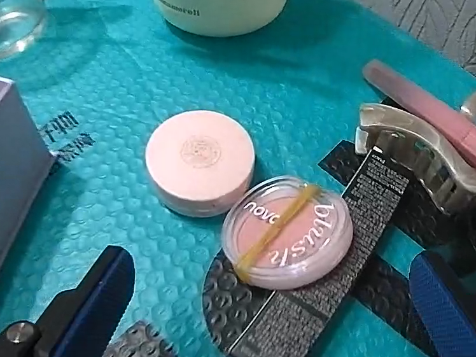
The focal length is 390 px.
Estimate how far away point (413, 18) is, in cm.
36.7
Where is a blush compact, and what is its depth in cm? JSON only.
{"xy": [288, 233], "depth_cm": 14.9}
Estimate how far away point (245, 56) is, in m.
0.249
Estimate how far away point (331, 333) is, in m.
0.152
